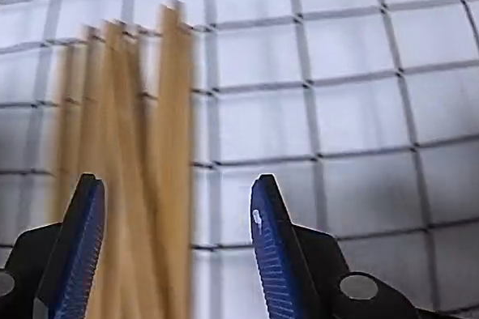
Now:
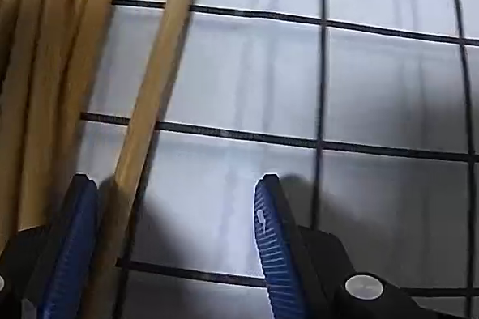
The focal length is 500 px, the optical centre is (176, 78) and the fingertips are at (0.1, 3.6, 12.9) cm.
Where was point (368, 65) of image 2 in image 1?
[350, 178]
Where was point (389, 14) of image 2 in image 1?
[360, 140]
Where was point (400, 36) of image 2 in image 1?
[369, 155]
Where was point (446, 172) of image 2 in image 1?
[411, 240]
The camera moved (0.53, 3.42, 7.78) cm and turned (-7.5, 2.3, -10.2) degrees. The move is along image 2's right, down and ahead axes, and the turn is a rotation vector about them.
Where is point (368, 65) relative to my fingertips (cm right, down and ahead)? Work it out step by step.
Same point in image 1: (350, 178)
Lens distortion: too large to triangulate
Estimated depth: about 14.1 cm
Right of the camera: about 5.7 cm
Down from the camera: about -0.4 cm
From the fingertips = (right, down, depth) - fingertips = (5.7, -0.4, 14.1) - (0.1, 3.6, 12.9) = (5.6, -4.0, 1.2) cm
Between the fingers? no
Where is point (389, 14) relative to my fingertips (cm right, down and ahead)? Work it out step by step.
Same point in image 1: (360, 140)
Lens distortion: too large to triangulate
Estimated depth: about 14.8 cm
Right of the camera: about 6.8 cm
Down from the camera: about -2.0 cm
From the fingertips = (right, down, depth) - fingertips = (6.8, -2.0, 14.8) - (0.1, 3.6, 12.9) = (6.7, -5.6, 1.9) cm
Between the fingers? no
